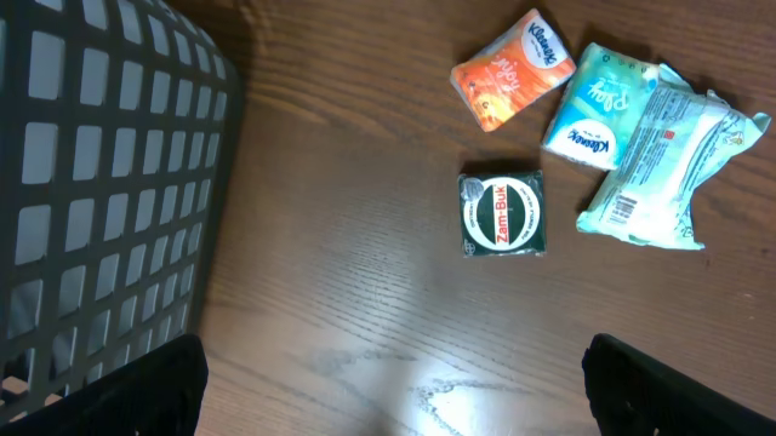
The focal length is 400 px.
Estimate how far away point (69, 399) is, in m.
0.063
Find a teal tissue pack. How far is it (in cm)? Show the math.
Pixel: (597, 103)
Edges: (577, 162), (624, 56)
Apparent size = √((624 − 577)² + (162 − 56)²) = 116 px
Actual size ≈ 7.5 cm
Distance from the camera = focal length × actual size ÷ apparent size = 400 × 7.5 ÷ 116 = 25.9 cm
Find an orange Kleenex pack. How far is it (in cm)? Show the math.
Pixel: (509, 70)
Edges: (467, 106), (558, 37)
Apparent size = √((558 − 467)² + (106 − 37)²) = 114 px
Actual size ≈ 7.5 cm
Distance from the camera = focal length × actual size ÷ apparent size = 400 × 7.5 ÷ 114 = 26.3 cm
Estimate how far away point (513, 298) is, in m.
0.328
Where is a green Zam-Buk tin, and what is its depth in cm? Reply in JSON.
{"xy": [502, 214], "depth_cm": 29.5}
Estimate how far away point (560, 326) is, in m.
0.324
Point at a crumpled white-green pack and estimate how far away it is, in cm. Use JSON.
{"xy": [666, 170], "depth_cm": 25.9}
